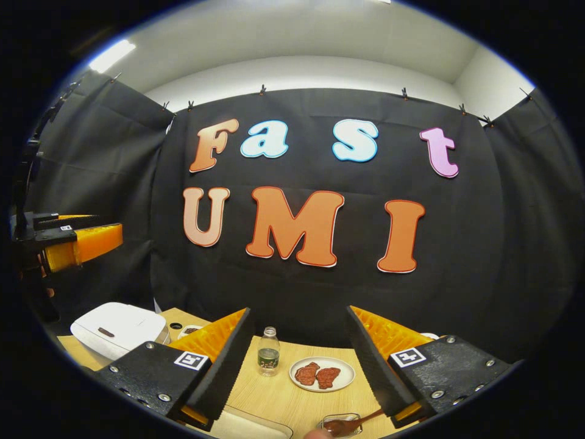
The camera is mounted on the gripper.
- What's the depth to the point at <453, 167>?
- approx. 630 mm
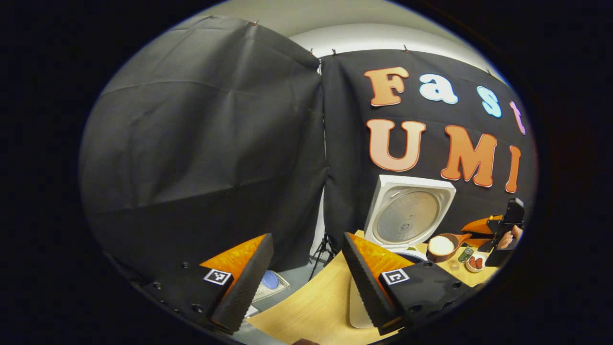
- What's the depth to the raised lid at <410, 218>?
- approx. 329 mm
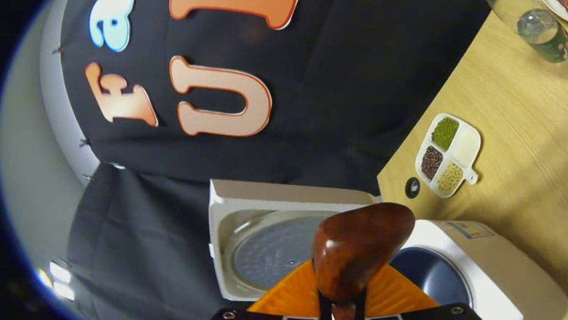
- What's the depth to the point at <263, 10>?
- approx. 395 mm
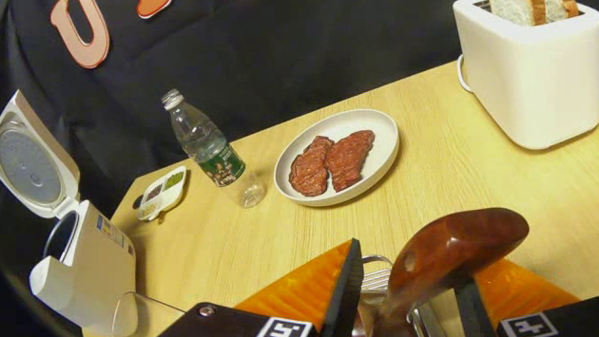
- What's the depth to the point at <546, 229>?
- approx. 211 mm
